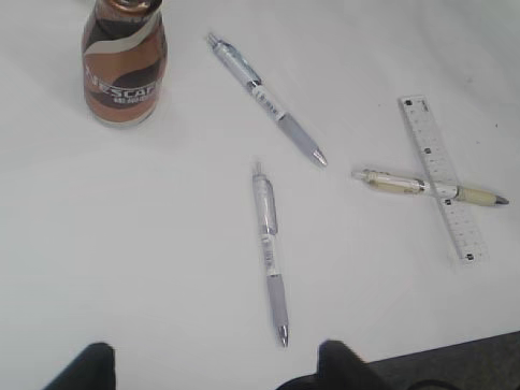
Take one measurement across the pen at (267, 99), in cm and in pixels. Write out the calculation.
True size ≈ 14.9 cm
Opposite edges: (210, 33), (323, 165)
Apparent size = √((323 − 210)² + (165 − 33)²) = 174 px
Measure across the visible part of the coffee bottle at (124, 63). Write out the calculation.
True size ≈ 5.4 cm
Opposite edges: (83, 63), (165, 63)
Apparent size = 165 − 83 = 82 px
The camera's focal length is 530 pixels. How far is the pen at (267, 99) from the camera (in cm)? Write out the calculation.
Distance = focal length × true size / apparent size = 530 × 14.9 / 174 = 45.4 cm
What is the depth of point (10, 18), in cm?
42.2
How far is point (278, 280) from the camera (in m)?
0.413
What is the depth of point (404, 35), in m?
0.499
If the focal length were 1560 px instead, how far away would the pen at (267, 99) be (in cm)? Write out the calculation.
Distance = focal length × true size / apparent size = 1560 × 14.9 / 174 = 133.6 cm
